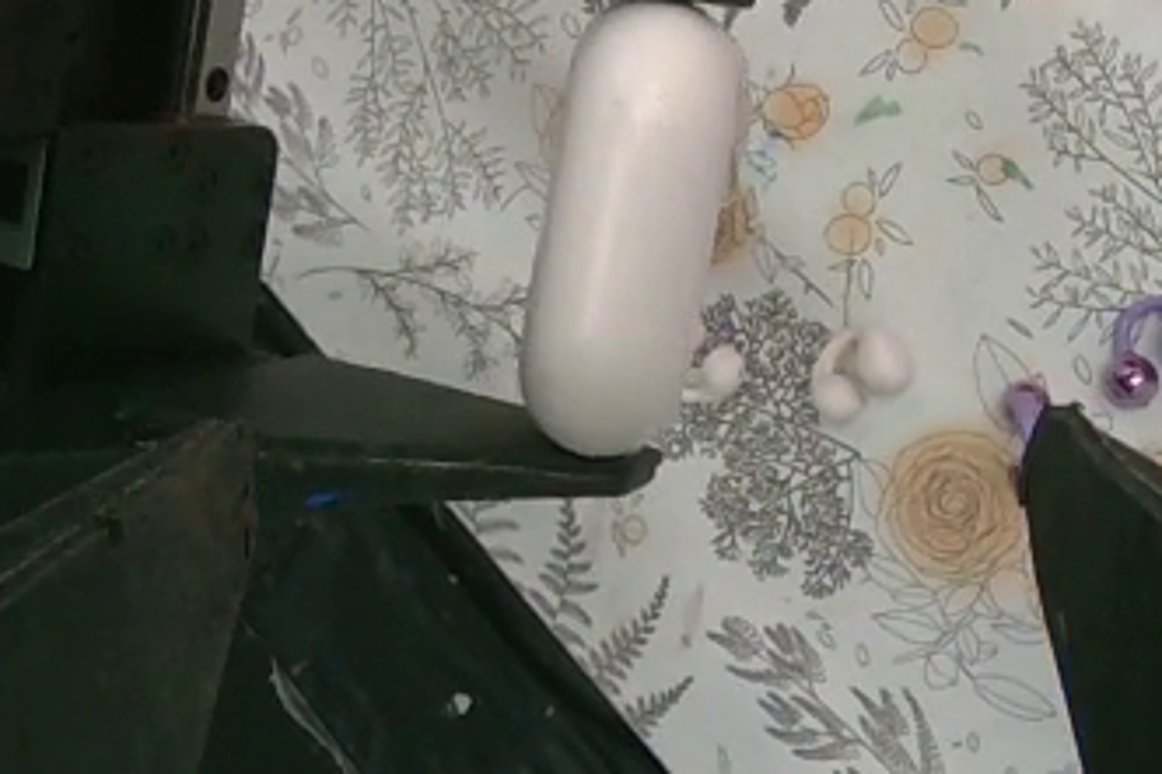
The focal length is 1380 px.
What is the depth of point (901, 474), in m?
0.36
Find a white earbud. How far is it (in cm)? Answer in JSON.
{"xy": [866, 362], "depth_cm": 36.1}
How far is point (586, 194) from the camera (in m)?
0.19
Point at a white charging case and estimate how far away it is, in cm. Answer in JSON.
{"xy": [656, 82], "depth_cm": 18.8}
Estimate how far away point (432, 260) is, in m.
0.42
